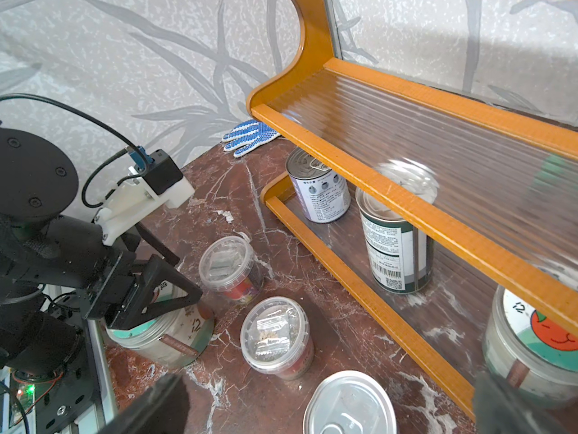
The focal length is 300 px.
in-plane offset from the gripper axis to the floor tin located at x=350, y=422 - right by 16 mm / down by 164 mm
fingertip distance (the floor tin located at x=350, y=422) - 187 mm
